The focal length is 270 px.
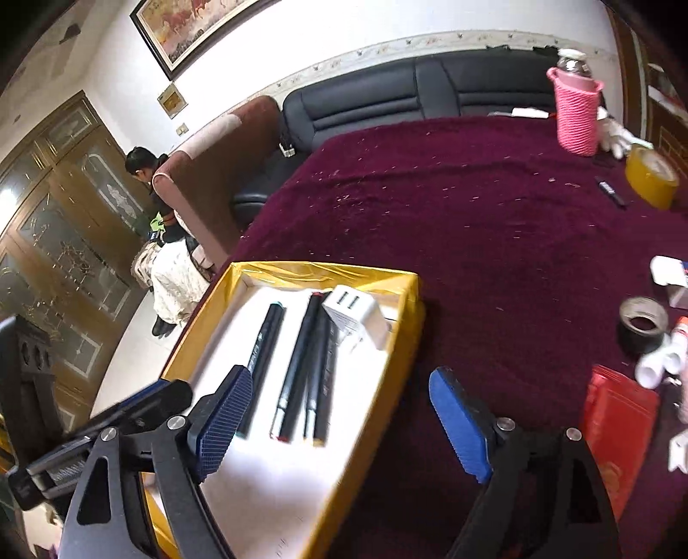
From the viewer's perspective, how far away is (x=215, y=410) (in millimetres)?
80

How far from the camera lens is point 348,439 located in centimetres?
17.7

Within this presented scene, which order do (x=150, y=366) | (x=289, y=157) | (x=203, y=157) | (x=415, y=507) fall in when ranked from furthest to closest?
(x=150, y=366) → (x=289, y=157) → (x=203, y=157) → (x=415, y=507)

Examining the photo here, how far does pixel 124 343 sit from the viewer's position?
205.7 cm

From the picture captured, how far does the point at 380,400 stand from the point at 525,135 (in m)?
0.503

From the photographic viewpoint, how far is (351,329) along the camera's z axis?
20.8 cm

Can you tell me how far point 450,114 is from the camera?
3.184 feet

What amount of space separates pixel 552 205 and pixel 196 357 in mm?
464

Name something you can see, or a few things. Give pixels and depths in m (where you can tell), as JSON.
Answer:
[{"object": "yellow tape roll", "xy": [652, 176]}, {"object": "pink knitted bottle holder", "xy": [575, 115]}, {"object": "small black pen", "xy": [610, 192]}, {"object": "markers", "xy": [296, 365], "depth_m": 0.222}, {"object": "black tape roll", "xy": [643, 325]}, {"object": "red packet", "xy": [614, 425]}]

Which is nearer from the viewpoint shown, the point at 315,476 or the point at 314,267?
the point at 315,476

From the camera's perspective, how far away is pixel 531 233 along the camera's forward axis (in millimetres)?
220

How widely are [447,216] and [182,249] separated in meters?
1.642

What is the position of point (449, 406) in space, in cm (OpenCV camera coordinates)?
(4.3, 4.3, 9.1)

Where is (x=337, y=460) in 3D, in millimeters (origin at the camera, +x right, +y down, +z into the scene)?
(-2, 121, 169)

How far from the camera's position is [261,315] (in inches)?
11.45

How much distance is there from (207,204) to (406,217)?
1.195 meters

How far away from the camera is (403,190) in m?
0.341

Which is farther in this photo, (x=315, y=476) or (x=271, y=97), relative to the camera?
(x=271, y=97)
